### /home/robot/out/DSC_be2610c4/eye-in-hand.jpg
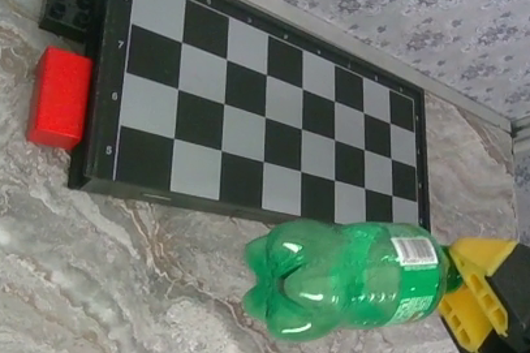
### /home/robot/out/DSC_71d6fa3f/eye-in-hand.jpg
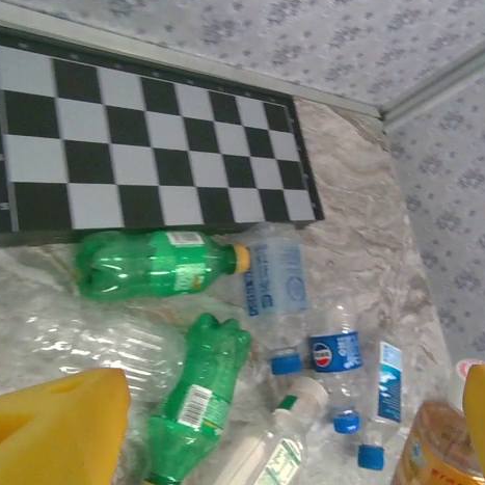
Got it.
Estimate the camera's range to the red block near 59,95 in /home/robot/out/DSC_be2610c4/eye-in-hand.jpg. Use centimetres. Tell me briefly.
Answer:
It's 33.6 cm away.
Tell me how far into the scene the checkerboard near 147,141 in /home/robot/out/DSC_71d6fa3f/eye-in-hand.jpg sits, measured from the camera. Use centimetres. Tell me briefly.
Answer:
It's roughly 39.4 cm from the lens.
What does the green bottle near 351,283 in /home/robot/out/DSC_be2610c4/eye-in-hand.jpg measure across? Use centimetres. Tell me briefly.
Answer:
Probably around 5.4 cm.
